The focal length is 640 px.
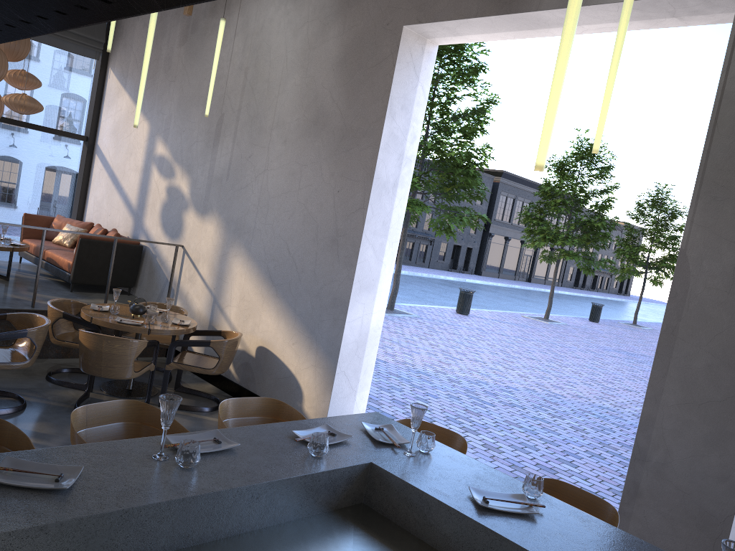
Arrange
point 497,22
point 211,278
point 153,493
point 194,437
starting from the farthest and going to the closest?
point 211,278 → point 497,22 → point 194,437 → point 153,493

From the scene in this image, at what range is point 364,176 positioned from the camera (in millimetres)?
5686

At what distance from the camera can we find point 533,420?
8.50m

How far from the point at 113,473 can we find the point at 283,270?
432 cm

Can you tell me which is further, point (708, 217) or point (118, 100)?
point (118, 100)

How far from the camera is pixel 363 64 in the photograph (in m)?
5.81

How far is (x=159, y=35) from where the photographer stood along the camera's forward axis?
8.65m

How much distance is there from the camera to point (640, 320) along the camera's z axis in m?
34.8

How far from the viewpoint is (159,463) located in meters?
2.27

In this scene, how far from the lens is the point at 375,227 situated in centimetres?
575

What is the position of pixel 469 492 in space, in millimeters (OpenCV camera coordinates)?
(410, 871, 2554)

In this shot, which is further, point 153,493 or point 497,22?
point 497,22

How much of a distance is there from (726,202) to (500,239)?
45893mm

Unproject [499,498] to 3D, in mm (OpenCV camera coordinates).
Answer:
(527, 889, 2531)

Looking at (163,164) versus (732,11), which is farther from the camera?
(163,164)

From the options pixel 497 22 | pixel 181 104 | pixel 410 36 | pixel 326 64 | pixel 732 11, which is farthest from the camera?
pixel 181 104

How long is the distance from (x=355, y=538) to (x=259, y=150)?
16.9 ft

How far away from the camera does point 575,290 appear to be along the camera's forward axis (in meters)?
54.4

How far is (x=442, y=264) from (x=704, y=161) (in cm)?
4089

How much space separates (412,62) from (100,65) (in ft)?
20.2

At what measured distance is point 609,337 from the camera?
2114cm

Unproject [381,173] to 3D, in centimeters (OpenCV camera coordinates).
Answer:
(12, -90, 567)

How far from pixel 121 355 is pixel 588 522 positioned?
4102mm
